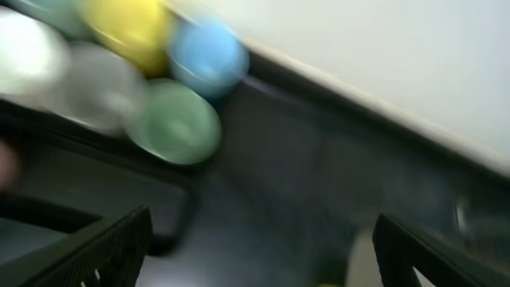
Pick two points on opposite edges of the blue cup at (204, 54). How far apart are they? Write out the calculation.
Actual size ≈ 8.9 cm
Edges: (171, 33), (241, 78)
Apparent size = √((241 − 171)² + (78 − 33)²) = 83 px
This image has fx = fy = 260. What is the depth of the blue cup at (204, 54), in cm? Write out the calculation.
Distance = focal length × actual size ÷ apparent size = 260 × 8.9 ÷ 83 = 27.9 cm
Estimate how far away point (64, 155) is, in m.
0.288
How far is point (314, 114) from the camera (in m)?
0.424
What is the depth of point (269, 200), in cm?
38.6
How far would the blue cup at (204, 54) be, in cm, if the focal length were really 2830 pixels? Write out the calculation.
Distance = focal length × actual size ÷ apparent size = 2830 × 8.9 ÷ 83 = 303.5 cm
